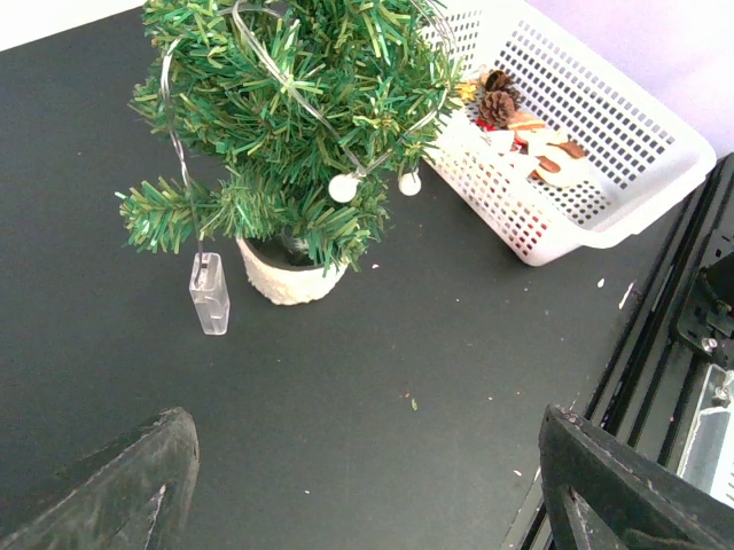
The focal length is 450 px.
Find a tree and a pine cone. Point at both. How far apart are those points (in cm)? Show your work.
Tree: at (360, 60), depth ≈ 20.9 cm
Pine cone: at (498, 105), depth ≈ 57.8 cm
Gap across the image ≈ 21.1 cm
Depth gap = 57.8 - 20.9 = 36.9 cm
Straight-line distance = sqrt(gap across the image^2 + depth gap^2) = sqrt(21.1^2 + 36.9^2) = 42.5 cm
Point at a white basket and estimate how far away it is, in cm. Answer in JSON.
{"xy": [650, 159], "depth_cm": 52.9}
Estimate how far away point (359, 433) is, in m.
0.360
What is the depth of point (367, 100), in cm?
20.3
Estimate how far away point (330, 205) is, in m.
0.257
